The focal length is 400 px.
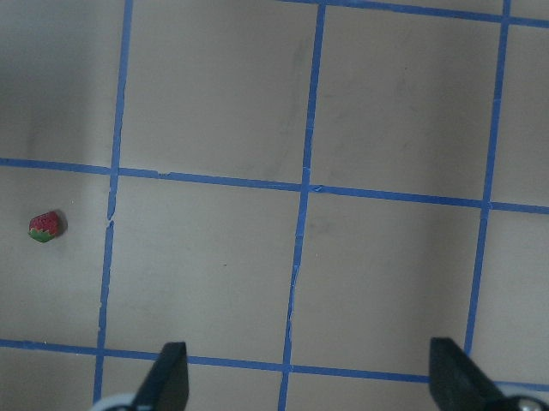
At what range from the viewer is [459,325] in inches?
20.60

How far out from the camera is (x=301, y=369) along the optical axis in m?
0.52

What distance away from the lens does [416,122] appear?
1.669 feet

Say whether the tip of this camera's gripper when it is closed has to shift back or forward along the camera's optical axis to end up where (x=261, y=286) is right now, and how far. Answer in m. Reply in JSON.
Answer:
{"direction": "forward", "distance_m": 0.357}

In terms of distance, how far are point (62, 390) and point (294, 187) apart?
406mm

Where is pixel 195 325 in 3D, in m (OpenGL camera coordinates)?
(-0.105, -0.155, -0.519)

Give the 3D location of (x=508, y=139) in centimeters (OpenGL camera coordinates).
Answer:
(29.9, 8.8, -51.1)

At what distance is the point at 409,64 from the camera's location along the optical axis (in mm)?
505

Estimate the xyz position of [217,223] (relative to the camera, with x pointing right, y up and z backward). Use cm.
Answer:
(-7.5, -2.2, -51.3)

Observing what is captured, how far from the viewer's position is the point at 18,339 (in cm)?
51.7

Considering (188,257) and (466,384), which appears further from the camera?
(188,257)

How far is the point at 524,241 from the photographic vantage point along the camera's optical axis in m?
0.52

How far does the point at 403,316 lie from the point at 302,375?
15.4 centimetres

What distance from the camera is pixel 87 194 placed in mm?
508

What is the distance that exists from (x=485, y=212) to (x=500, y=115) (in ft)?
0.42

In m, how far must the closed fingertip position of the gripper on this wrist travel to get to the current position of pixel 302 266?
0.36

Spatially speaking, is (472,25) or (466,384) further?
(472,25)

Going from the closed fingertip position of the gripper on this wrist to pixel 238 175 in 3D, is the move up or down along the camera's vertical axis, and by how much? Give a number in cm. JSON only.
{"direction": "up", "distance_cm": 9.9}

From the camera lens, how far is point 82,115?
503mm

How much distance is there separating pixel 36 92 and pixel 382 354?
0.56 meters

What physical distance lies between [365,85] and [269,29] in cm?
14.0

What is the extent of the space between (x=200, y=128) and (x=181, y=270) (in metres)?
0.18

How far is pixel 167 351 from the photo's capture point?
13.9cm

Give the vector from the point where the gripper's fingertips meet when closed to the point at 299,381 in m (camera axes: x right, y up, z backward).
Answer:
(0.020, -0.173, -0.364)
